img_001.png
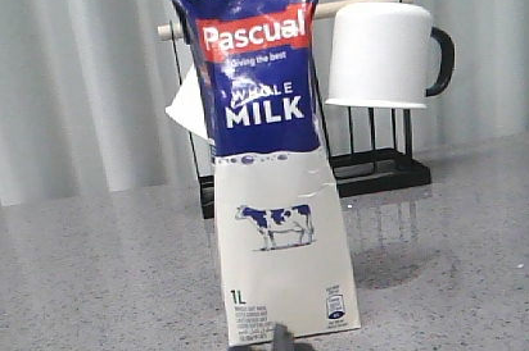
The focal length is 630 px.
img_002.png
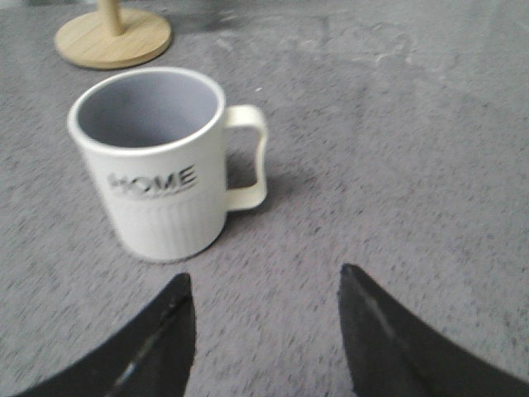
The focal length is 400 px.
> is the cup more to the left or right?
Left.
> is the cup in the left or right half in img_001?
Right.
